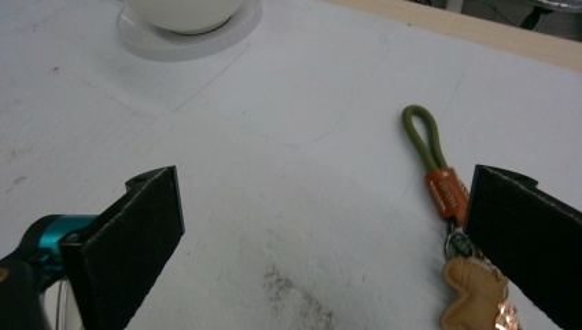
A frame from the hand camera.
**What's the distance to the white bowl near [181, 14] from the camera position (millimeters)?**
I'd say 269 millimeters.

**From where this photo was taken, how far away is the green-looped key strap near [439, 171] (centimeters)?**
It's 19.8 centimeters away.

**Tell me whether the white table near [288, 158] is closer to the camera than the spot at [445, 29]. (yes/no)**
Yes

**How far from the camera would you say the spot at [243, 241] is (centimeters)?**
The camera is 19.5 centimeters from the spot at [243, 241].

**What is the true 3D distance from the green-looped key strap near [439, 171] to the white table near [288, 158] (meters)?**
0.106 meters

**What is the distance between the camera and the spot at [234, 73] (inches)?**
Somewhere near 11.5 inches.

